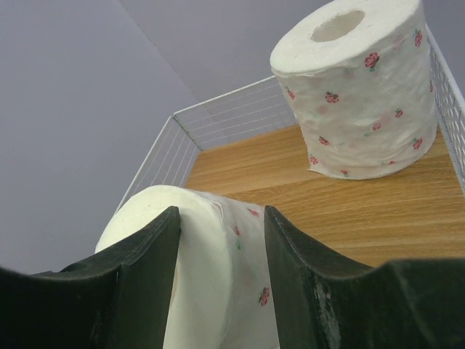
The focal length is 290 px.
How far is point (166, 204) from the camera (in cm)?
15.2
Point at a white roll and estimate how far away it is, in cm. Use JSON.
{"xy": [351, 67], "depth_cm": 17.6}
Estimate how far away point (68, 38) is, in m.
0.55
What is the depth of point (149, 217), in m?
0.15
